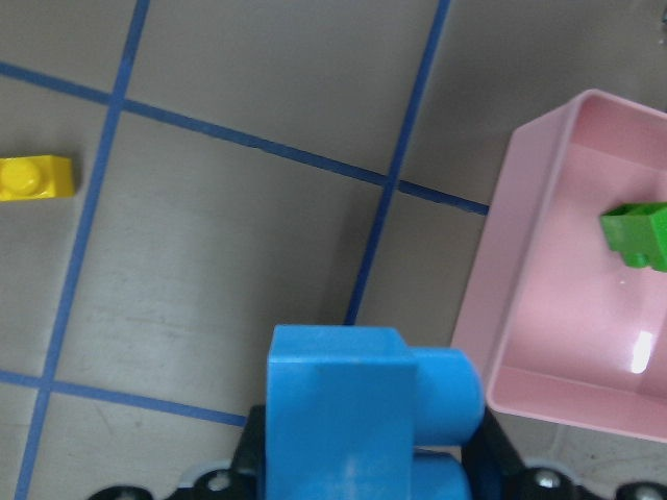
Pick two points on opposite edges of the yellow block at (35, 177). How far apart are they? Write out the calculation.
Actual size ~ 3.1 cm
Endpoints: (34, 156), (37, 198)
Apparent size = sqrt((37 - 34)**2 + (198 - 156)**2) = 42 px
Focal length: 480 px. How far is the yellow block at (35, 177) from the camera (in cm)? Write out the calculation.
Depth = focal length * actual size / apparent size = 480 * 3.1 / 42 = 35.4 cm
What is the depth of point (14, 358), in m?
0.402
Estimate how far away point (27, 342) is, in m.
0.402
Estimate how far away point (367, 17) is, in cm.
41.8
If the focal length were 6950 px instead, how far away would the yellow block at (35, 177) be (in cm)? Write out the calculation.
Depth = focal length * actual size / apparent size = 6950 * 3.1 / 42 = 513.0 cm
